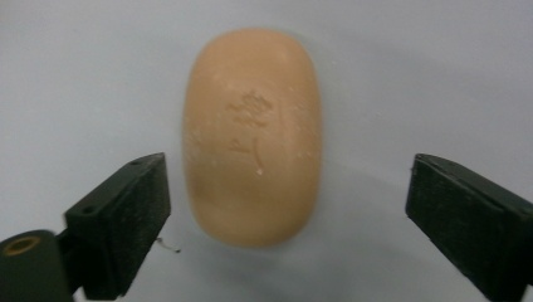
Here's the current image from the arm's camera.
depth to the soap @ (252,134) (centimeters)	10.4
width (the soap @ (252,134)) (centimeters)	5.6
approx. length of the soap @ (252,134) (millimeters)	89
